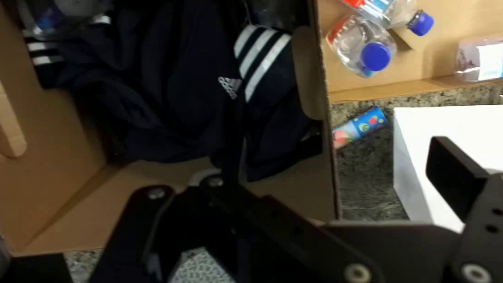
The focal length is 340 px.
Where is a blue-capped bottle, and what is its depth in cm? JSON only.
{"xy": [367, 44], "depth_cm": 38.9}
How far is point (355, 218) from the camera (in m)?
0.532
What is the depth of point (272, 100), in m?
0.410
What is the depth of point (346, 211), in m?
0.535
